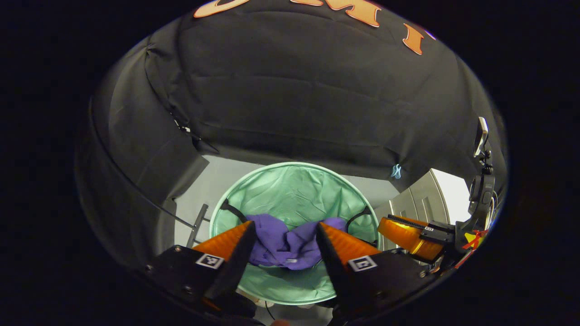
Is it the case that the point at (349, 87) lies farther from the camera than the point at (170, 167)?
no
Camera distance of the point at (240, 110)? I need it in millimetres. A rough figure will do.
619 mm
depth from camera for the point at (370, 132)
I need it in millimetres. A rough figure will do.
644 mm
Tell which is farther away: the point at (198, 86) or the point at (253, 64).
the point at (198, 86)
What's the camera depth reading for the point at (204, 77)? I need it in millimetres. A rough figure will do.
448 mm
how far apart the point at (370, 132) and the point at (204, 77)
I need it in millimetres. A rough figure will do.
855 mm
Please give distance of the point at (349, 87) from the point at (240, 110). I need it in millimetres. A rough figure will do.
501 mm
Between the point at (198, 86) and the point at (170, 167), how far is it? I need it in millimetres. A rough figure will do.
545 mm
